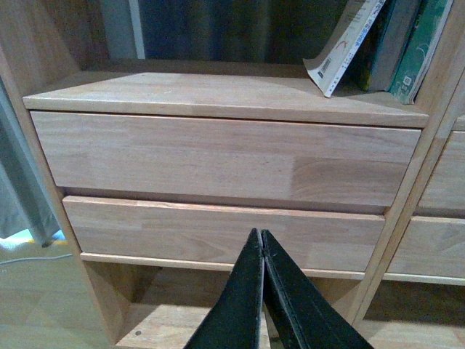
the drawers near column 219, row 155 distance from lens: 42.4 cm.
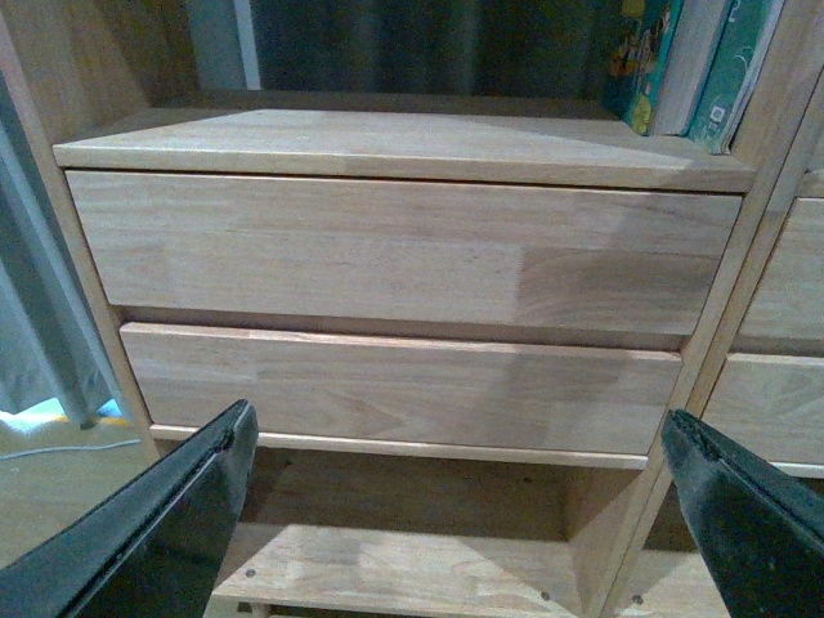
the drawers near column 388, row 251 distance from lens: 43.5 cm.
